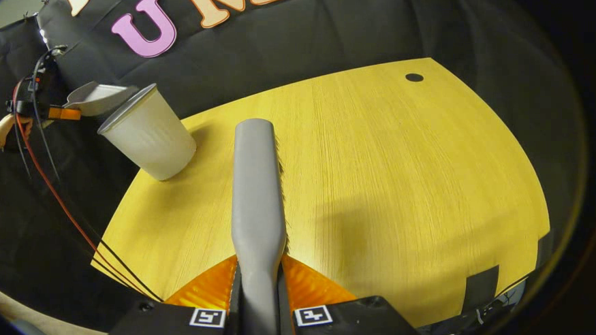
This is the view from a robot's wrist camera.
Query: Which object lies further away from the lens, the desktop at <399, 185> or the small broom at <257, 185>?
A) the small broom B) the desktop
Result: B
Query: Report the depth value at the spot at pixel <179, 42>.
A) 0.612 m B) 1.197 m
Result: A
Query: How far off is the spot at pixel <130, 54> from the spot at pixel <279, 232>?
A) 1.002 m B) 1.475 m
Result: A
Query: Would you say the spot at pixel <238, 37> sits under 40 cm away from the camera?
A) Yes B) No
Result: B
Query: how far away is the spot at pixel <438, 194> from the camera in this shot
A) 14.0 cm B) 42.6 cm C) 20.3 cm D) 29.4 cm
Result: D
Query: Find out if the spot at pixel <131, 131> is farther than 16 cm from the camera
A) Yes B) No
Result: A
